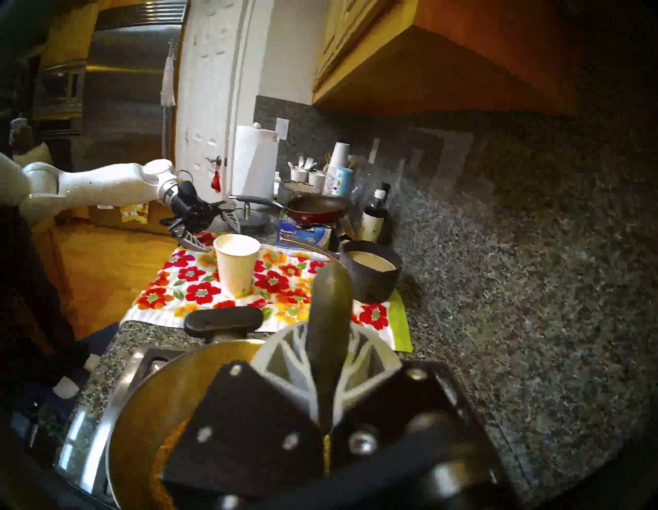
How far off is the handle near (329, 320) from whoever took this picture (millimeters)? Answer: 84 millimeters
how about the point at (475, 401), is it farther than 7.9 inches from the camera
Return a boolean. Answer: True
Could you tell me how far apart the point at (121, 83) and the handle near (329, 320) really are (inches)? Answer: 106.0 inches
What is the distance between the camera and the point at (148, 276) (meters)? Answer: 1.760 meters
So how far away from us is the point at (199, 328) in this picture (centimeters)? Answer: 24.3 centimeters
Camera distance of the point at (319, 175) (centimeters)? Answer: 133.1 centimeters
